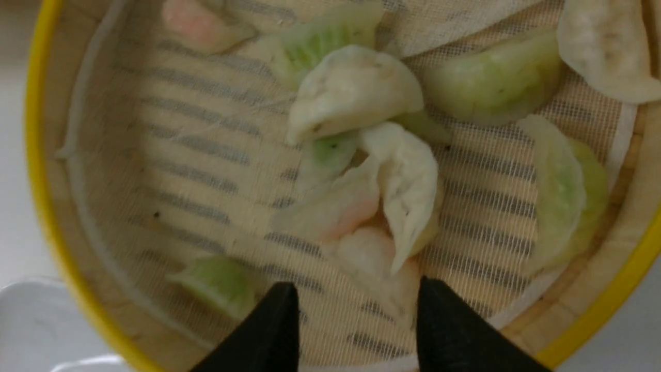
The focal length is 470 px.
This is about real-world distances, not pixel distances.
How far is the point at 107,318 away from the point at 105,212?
1.91 inches

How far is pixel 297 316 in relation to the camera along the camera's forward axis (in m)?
0.112

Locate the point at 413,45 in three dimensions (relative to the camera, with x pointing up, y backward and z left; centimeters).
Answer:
(6.2, -19.4, -3.0)

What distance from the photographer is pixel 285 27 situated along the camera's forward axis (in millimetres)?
206

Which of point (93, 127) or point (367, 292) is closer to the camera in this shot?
point (367, 292)

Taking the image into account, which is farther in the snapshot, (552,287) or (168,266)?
(168,266)

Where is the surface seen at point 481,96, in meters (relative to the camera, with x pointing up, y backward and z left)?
(0.037, -0.178, -0.053)

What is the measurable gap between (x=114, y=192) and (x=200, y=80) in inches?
2.49

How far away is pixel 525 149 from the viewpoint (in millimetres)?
182

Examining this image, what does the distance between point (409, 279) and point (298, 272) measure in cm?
4.6

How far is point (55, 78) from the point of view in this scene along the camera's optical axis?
0.650 ft

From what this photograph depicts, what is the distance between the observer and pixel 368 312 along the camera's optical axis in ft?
0.622

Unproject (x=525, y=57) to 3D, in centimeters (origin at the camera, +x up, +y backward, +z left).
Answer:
(5.0, -17.2, -6.8)

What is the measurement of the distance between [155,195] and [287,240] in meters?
0.069

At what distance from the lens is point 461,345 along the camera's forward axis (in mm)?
83

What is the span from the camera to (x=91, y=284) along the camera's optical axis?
0.179 metres

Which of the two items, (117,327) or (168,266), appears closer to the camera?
(117,327)

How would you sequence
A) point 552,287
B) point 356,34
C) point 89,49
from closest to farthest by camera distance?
point 552,287, point 356,34, point 89,49

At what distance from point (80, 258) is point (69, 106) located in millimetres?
68

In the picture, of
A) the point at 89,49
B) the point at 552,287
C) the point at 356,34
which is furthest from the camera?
the point at 89,49

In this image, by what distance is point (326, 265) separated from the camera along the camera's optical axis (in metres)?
0.193

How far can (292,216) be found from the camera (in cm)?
19.3

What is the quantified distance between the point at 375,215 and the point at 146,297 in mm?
99
